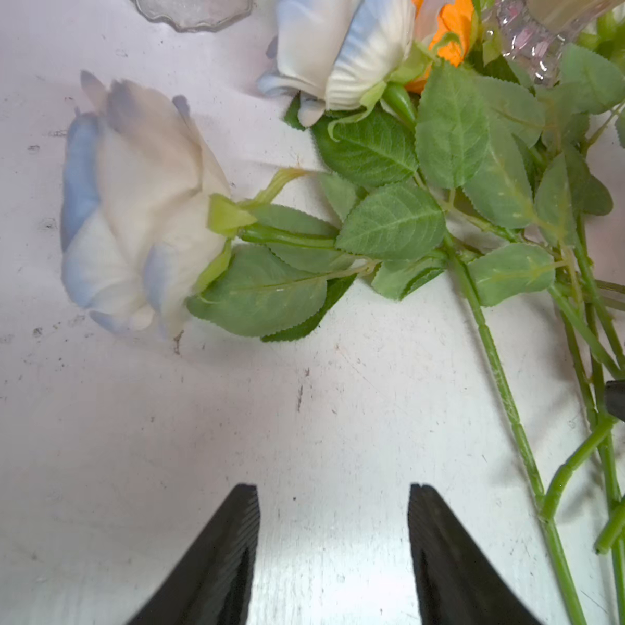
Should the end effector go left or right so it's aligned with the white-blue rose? left
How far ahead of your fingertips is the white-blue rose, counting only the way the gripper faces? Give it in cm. 3.3 centimetres
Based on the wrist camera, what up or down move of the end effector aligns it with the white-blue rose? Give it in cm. up: 6.6 centimetres
